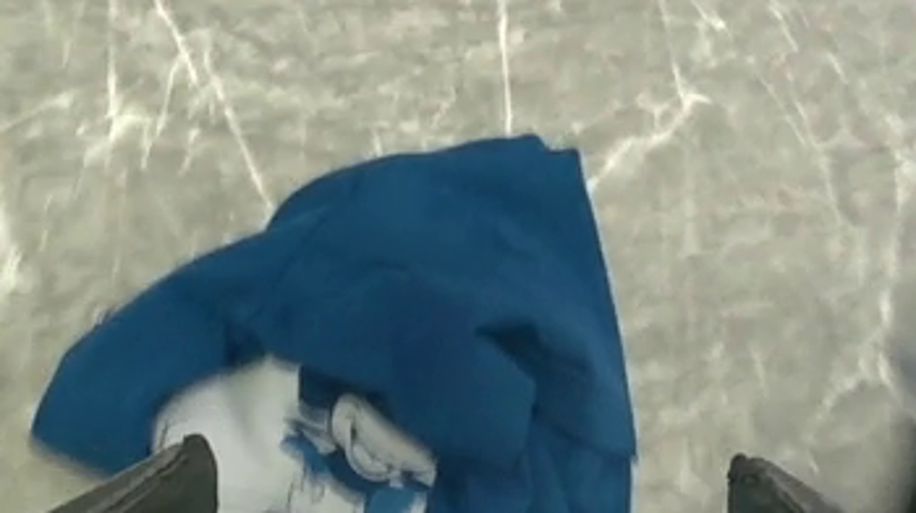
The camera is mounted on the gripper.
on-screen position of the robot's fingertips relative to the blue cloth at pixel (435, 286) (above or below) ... below
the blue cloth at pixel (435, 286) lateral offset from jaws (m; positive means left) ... 0.026
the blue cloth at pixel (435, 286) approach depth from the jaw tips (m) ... 0.202
